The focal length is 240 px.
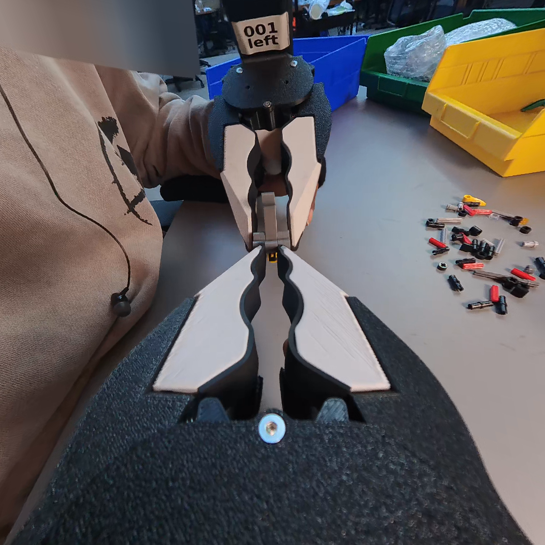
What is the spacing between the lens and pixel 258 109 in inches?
7.29

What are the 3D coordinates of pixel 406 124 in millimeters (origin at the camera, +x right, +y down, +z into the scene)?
(242, -268, 434)

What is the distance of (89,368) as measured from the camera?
19.6 centimetres

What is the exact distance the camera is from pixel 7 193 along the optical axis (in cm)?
14.8

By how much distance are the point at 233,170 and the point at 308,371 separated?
0.506 ft

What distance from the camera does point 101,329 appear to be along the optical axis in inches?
7.57

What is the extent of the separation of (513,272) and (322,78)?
0.436 meters

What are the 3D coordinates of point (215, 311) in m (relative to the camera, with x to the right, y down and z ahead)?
(-0.021, 0.014, 0.088)

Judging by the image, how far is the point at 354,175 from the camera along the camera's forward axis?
0.345 m

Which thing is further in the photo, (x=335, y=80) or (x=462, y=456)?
(x=335, y=80)

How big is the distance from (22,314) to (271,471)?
0.186m

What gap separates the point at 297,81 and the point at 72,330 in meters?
0.248

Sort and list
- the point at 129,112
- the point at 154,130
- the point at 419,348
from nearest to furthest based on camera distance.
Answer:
the point at 419,348, the point at 129,112, the point at 154,130

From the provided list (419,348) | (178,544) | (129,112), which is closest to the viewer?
(178,544)

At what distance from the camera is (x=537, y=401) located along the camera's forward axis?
148 millimetres

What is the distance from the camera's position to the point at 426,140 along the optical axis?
1.267 ft

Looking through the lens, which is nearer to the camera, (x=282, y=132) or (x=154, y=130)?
(x=282, y=132)

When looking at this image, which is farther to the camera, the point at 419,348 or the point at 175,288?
the point at 175,288

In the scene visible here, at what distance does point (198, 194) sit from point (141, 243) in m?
0.137

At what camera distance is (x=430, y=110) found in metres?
0.381

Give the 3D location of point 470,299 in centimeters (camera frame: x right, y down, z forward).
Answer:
(16.5, 2.2, 19.9)

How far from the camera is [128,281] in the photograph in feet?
0.719

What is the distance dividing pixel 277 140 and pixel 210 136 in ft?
0.189
